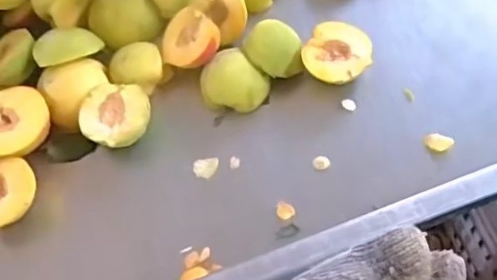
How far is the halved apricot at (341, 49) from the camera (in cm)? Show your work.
Edges: (300, 52), (373, 52)
Physical size ≈ 6.5 cm
Size in pixels = 373 − 300 = 73 px
Focal length ≈ 560 px
Depth = focal length × physical size / size in pixels = 560 × 6.5 / 73 = 49.9 cm
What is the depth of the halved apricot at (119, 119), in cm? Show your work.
Edges: (78, 114), (151, 114)
Physical size ≈ 6.4 cm
Size in pixels = 151 − 78 = 73 px
Depth = focal length × physical size / size in pixels = 560 × 6.4 / 73 = 49.1 cm
